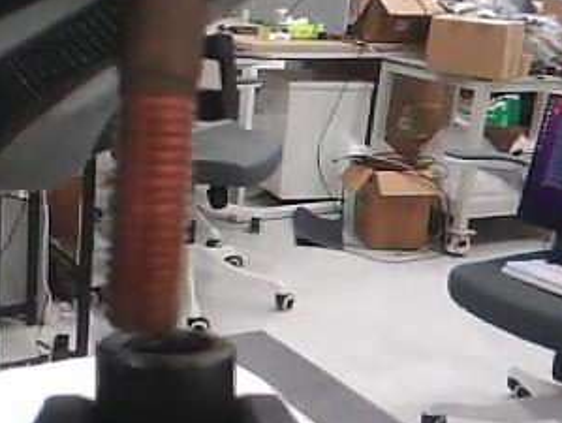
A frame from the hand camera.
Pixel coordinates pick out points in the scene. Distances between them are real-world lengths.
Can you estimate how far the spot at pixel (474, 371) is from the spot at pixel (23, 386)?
204.5 cm
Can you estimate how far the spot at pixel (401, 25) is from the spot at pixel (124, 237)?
385.6 cm
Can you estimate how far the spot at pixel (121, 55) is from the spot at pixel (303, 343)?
261.3 cm
